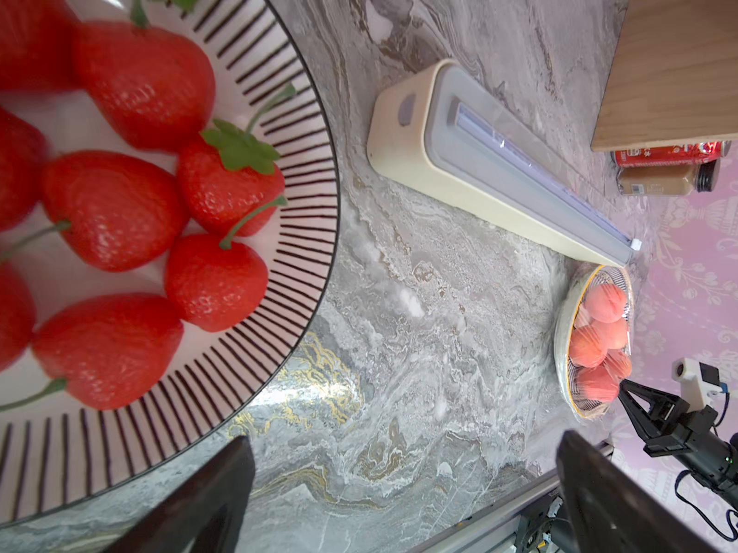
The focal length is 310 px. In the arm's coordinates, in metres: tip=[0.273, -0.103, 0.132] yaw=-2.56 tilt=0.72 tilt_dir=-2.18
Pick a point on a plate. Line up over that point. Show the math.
Plate: pixel (52, 452)
Spot straight below the gripper: (280, 326)
Error right in the picture: about -0.091 m
Error up in the picture: about -0.012 m
Picture right, in the arm's axes = (cos(yaw), sin(yaw)) = (cos(-2.56), sin(-2.56)) = (-0.836, -0.549)
Picture up, in the arm's axes = (-sin(yaw), cos(yaw)) = (0.549, -0.836)
Move = error right * picture right + error up * picture up = -0.091 * (-0.836, -0.549) + (-0.012) * (0.549, -0.836) = (0.069, 0.060) m
New position = tip + move = (0.273, -0.103) + (0.069, 0.060) = (0.342, -0.043) m
Length of the move = sqrt(0.069^2 + 0.060^2) = 0.091 m
Lined up already (within 0.02 m)? 0.091 >= 0.02, so no
